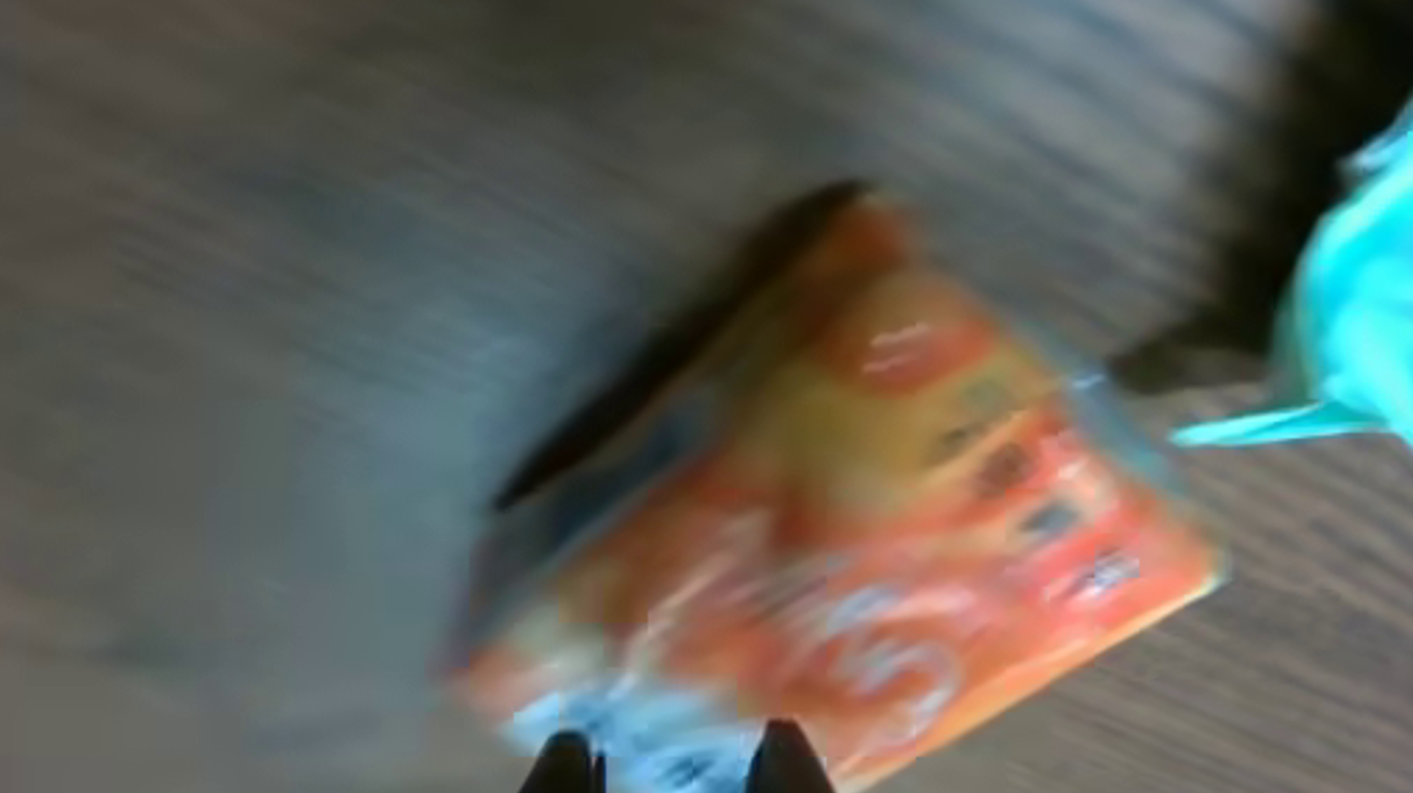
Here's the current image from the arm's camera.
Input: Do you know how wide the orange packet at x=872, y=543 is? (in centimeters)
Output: Close to 7 centimeters.
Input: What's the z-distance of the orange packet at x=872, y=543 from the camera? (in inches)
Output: About 4 inches from the camera.
